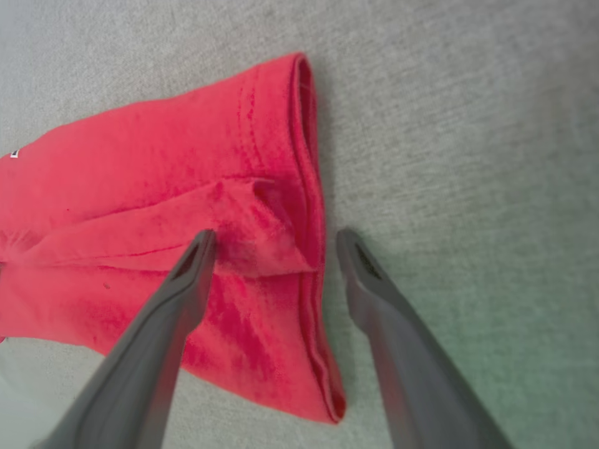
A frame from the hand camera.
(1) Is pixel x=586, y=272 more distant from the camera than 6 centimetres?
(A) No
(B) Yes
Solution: (B) Yes
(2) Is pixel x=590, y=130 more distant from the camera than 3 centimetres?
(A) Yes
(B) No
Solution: (A) Yes
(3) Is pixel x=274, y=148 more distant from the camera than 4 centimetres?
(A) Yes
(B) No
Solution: (A) Yes
